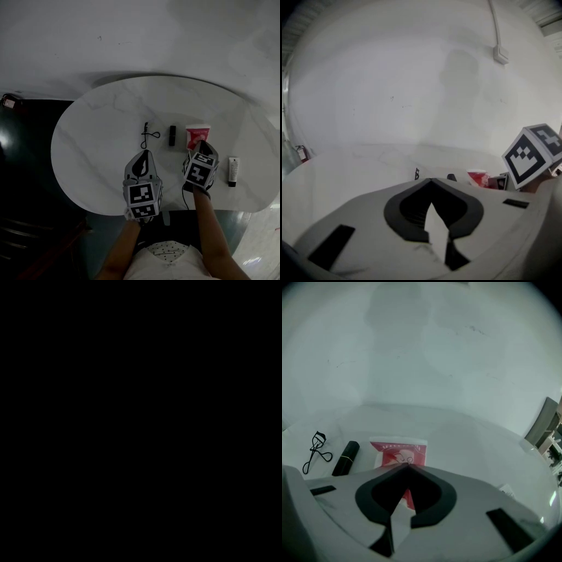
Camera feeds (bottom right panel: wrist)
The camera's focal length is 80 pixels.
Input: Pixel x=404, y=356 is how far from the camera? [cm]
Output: It's roughly 21.7 cm from the lens.
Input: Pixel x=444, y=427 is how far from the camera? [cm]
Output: It's roughly 23.0 cm from the lens.
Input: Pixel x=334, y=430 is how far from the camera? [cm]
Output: It's roughly 15.4 cm from the lens.
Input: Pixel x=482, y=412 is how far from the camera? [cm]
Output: It's roughly 32.5 cm from the lens.
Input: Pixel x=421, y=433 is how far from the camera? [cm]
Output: It's roughly 19.8 cm from the lens.
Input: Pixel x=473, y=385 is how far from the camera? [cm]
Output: It's roughly 27.6 cm from the lens.
